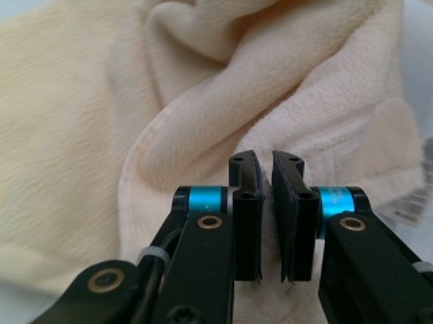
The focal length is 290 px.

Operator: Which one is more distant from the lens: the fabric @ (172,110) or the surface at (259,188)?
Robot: the fabric @ (172,110)
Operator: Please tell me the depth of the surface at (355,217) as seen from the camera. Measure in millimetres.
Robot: 71 mm
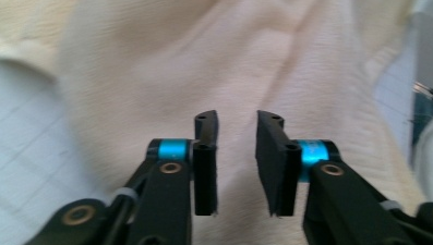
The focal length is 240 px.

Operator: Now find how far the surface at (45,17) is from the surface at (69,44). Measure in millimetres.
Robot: 40 mm
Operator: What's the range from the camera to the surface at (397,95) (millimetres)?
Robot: 208 mm
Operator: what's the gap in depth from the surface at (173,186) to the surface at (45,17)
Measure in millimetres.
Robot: 101 mm
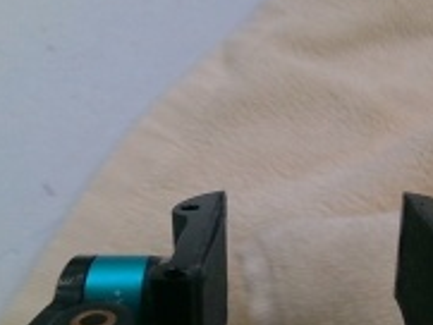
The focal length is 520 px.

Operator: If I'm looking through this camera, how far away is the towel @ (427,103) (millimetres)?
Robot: 220 mm
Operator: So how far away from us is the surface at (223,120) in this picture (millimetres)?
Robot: 202 mm
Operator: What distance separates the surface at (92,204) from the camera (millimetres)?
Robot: 169 mm
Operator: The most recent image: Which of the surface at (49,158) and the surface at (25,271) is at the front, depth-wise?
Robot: the surface at (25,271)
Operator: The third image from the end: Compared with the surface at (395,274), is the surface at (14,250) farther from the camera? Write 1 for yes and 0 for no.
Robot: 1
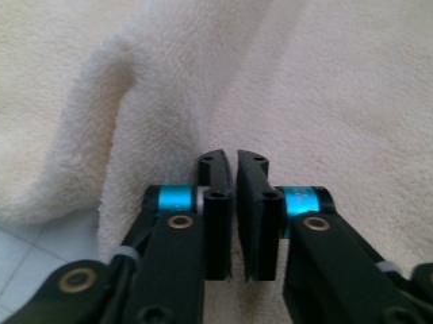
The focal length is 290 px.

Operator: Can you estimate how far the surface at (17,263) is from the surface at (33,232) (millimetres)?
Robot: 11 mm
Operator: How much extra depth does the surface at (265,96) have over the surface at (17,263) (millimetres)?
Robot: 42 mm
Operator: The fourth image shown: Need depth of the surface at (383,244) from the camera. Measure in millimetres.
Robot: 103 mm
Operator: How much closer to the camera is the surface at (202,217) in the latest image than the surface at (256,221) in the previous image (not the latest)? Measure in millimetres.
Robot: 98 mm
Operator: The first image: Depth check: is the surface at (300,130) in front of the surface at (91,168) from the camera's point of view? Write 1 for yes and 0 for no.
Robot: 1
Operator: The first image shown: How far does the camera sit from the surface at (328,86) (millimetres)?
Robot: 124 mm
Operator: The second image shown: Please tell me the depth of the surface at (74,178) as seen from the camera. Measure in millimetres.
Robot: 128 mm
